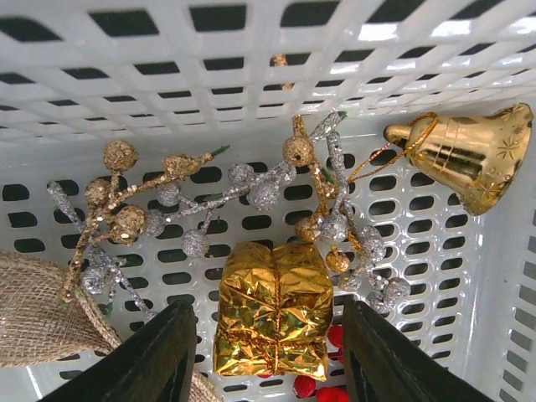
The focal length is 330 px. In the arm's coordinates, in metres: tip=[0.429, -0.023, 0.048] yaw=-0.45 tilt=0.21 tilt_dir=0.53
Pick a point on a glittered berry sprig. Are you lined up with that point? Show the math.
Glittered berry sprig: at (192, 203)
Spot straight below the gripper: (271, 317)
Error right in the picture ≈ -0.023 m
Error up in the picture ≈ 0.030 m
Picture right, in the arm's axes = (cos(yaw), sin(yaw)) = (cos(-0.45), sin(-0.45)) = (0.900, -0.435)
Picture up, in the arm's axes = (-sin(yaw), cos(yaw)) = (0.435, 0.900)
Move = error right * picture right + error up * picture up = -0.023 * (0.900, -0.435) + 0.030 * (0.435, 0.900) = (-0.008, 0.037) m
Target = tip + move = (0.429, -0.023) + (-0.008, 0.037) = (0.421, 0.014) m
Length of the move = sqrt((-0.008)^2 + 0.037^2) = 0.038 m
Lined up (within 0.02 m)? 0.038 >= 0.02, so no
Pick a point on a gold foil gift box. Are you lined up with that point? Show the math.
Gold foil gift box: at (273, 310)
Spot straight below the gripper: (271, 317)
Error right in the picture ≈ 0.000 m
Error up in the picture ≈ 0.004 m
Picture right, in the arm's axes = (cos(yaw), sin(yaw)) = (cos(-0.45), sin(-0.45)) = (0.900, -0.435)
Picture up, in the arm's axes = (-sin(yaw), cos(yaw)) = (0.435, 0.900)
Move = error right * picture right + error up * picture up = 0.000 * (0.900, -0.435) + 0.004 * (0.435, 0.900) = (0.002, 0.004) m
Target = tip + move = (0.429, -0.023) + (0.002, 0.004) = (0.431, -0.019) m
Length of the move = sqrt(0.002^2 + 0.004^2) = 0.004 m
Lined up (within 0.02 m)? 0.004 < 0.02, so yes
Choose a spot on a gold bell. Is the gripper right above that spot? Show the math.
Gold bell: at (469, 155)
Spot straight below the gripper: (271, 317)
Error right in the picture ≈ 0.059 m
Error up in the picture ≈ 0.045 m
Picture right, in the arm's axes = (cos(yaw), sin(yaw)) = (cos(-0.45), sin(-0.45)) = (0.900, -0.435)
Picture up, in the arm's axes = (-sin(yaw), cos(yaw)) = (0.435, 0.900)
Move = error right * picture right + error up * picture up = 0.059 * (0.900, -0.435) + 0.045 * (0.435, 0.900) = (0.073, 0.015) m
Target = tip + move = (0.429, -0.023) + (0.073, 0.015) = (0.502, -0.008) m
Length of the move = sqrt(0.073^2 + 0.015^2) = 0.075 m
Lined up (within 0.02 m)? 0.075 >= 0.02, so no
